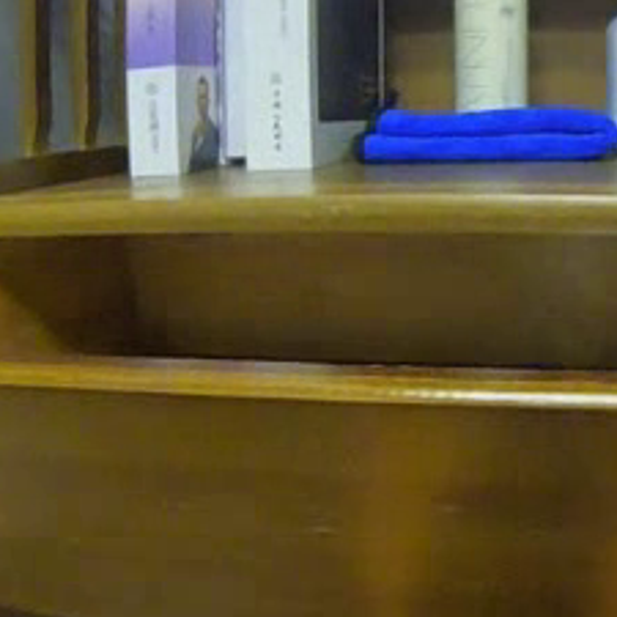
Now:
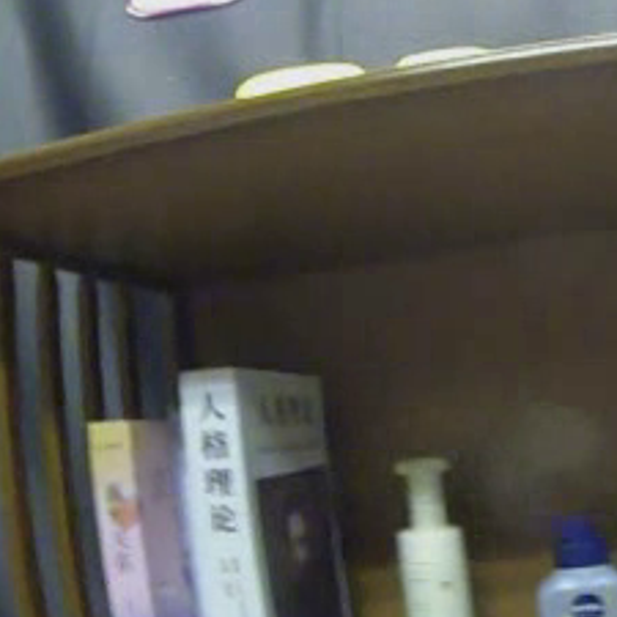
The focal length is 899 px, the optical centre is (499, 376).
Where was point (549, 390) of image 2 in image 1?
out of view
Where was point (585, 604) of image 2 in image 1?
out of view
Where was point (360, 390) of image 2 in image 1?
out of view
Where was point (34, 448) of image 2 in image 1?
out of view
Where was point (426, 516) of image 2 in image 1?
out of view
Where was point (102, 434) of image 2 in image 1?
out of view
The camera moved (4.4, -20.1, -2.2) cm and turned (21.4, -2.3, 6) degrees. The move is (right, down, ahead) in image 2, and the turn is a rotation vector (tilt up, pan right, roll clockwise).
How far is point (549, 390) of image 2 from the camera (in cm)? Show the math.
In image 1: out of view, so can't triangulate
Estimated depth ≈ 67.6 cm
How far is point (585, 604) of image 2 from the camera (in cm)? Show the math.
In image 1: out of view, so can't triangulate
Estimated depth ≈ 54.1 cm
